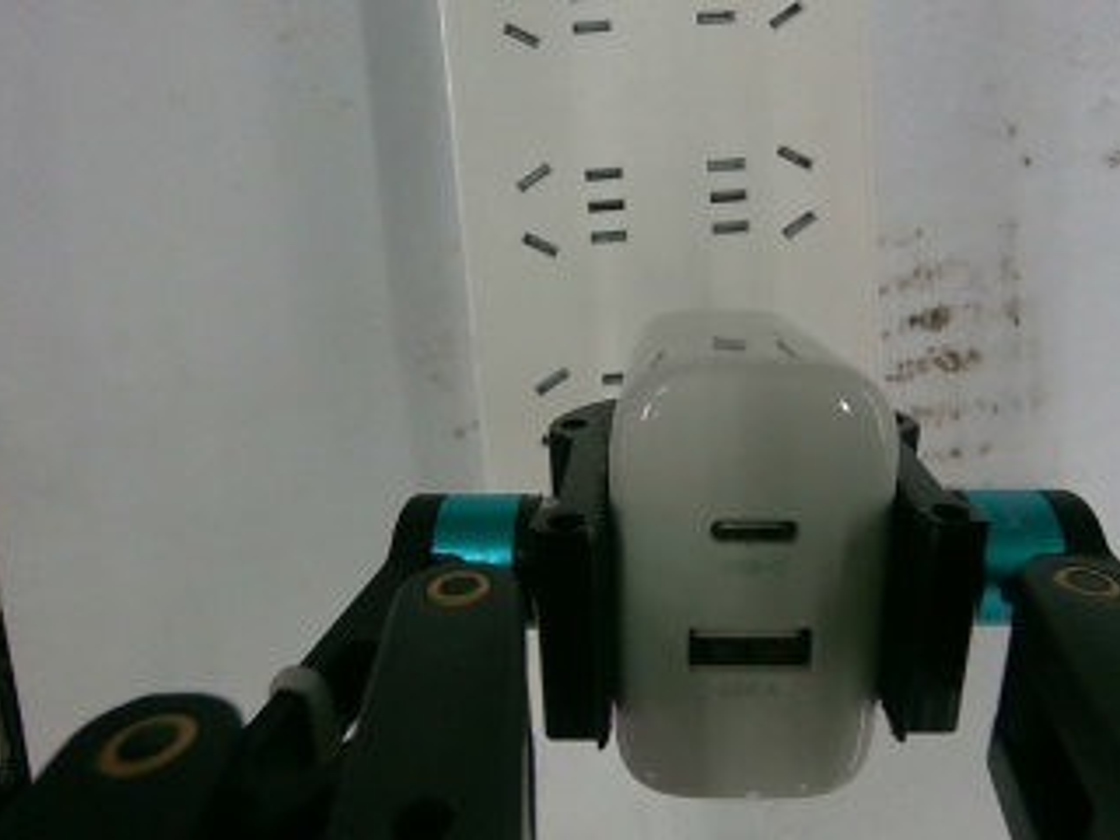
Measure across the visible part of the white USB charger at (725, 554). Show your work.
True size ≈ 2.9 cm
Endpoints: (617, 554), (883, 554)
Size in pixels = 883 − 617 = 266 px
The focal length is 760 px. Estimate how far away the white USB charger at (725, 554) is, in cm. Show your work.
Depth = focal length × true size / size in pixels = 760 × 2.9 / 266 = 8.3 cm
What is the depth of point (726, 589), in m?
0.084
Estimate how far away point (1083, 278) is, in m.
0.187
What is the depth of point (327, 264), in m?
0.183
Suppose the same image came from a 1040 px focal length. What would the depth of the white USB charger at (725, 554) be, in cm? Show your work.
Depth = focal length × true size / size in pixels = 1040 × 2.9 / 266 = 11.3 cm
